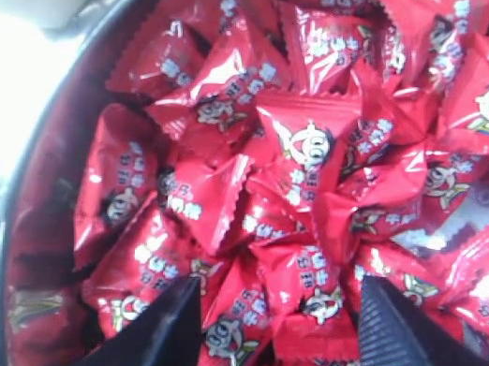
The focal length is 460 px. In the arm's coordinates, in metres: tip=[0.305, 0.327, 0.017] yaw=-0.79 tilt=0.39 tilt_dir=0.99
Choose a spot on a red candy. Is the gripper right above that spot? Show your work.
Red candy: at (119, 179)
Going straight down, the gripper lands at: (282, 301)
Offset right in the image ≈ -0.046 m
Offset up in the image ≈ 0.033 m
Image right, in the arm's axes = (cos(yaw), sin(yaw)) = (cos(-0.79), sin(-0.79)) = (0.704, -0.710)
Image up, in the arm's axes = (-sin(yaw), cos(yaw)) = (0.710, 0.704)
Move = offset right × image right + offset up × image up = -0.046 × (0.704, -0.710) + 0.033 × (0.710, 0.704) = (-0.009, 0.056) m
Target = tip + move = (0.305, 0.327) + (-0.009, 0.056) = (0.296, 0.383) m
Distance to move = √((-0.009)² + 0.056²) = 0.057 m
Lined up (within 0.02 m)? 0.057 ≥ 0.02, so no
